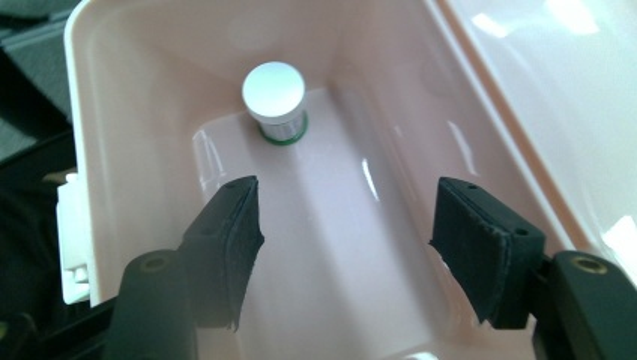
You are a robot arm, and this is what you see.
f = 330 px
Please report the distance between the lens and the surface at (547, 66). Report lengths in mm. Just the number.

265

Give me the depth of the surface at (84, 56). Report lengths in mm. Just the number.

144

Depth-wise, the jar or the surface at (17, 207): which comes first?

jar

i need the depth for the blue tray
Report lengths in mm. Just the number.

Not visible

